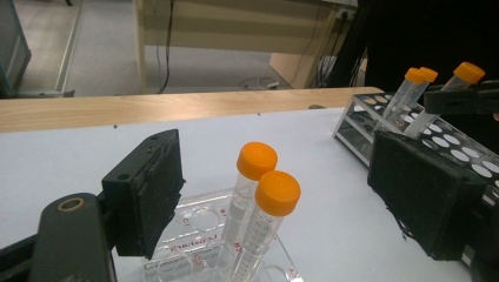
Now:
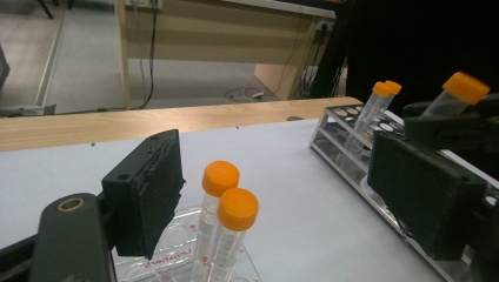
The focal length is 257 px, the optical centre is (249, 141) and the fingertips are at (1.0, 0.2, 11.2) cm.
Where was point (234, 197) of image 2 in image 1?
[275, 180]
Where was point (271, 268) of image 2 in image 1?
[306, 258]
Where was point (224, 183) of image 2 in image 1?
[262, 165]
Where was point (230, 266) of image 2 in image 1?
[262, 253]
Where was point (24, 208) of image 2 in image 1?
[49, 187]
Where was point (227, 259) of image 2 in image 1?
[261, 245]
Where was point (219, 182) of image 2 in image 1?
[257, 164]
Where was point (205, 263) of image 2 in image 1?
[237, 249]
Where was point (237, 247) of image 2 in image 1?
[273, 233]
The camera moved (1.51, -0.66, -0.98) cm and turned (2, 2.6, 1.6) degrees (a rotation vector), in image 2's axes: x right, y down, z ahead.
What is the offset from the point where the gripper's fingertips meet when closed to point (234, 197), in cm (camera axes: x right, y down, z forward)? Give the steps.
Same point in image 1: (275, 180)
Lens distortion: small
Corrected for the turn = (275, 180) rotated by (-2, -2.6, -1.6) degrees = (265, 188)
Disparity in x = 265 - 234 = 31 px
Pixels from centre = 265 - 249 = 16 px
Depth = (focal length · move right - pixels from centre · move ahead) / disparity = (257 · 1.51 - 16 · (-0.98)) / 31 = (388.07 - (-15.68)) / 31 = 403.75 / 31 = 13.0 cm
Right of the camera = (x - centre x) · depth / focal length = (234 - 249) · 13.0 / 257 = -0.8 cm
Down from the camera = (y - centre y) · depth / focal length = (197 - 141) · 13.0 / 257 = 2.8 cm
From the fingertips = (right, down, depth) - fingertips = (-0.8, 2.8, 13.0) - (1.0, 0.2, 11.2) = (-1.8, 2.6, 1.8) cm
Between the fingers? no
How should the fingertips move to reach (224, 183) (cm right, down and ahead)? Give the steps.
Same point in image 1: (262, 165)
Lens distortion: small
Corrected for the turn = (262, 165) rotated by (-2, -2.6, -1.6) degrees = (251, 174)
Disparity in x = 251 - 224 = 27 px
Pixels from centre = 251 - 249 = 2 px
Depth = (focal length · move right - pixels from centre · move ahead) / disparity = (257 · 1.51 - 2 · (-0.98)) / 27 = (388.07 - (-1.96)) / 27 = 390.03 / 27 = 14.4 cm
Right of the camera = (x - centre x) · depth / focal length = (224 - 249) · 14.4 / 257 = -1.4 cm
Down from the camera = (y - centre y) · depth / focal length = (183 - 141) · 14.4 / 257 = 2.4 cm
From the fingertips = (right, down, depth) - fingertips = (-1.4, 2.4, 14.4) - (1.0, 0.2, 11.2) = (-2.4, 2.2, 3.2) cm
Between the fingers? no
